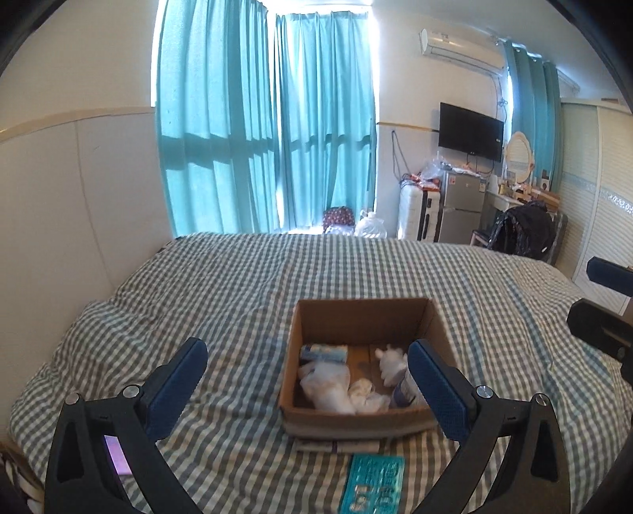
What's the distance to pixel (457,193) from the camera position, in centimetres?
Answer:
Looks like 163.0 cm.
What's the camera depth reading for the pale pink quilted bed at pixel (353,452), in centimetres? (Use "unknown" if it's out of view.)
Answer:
unknown
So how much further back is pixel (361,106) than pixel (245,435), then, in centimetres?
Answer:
About 158.5 cm further away.
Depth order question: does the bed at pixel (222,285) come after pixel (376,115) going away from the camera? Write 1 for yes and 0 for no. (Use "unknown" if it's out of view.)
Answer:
0
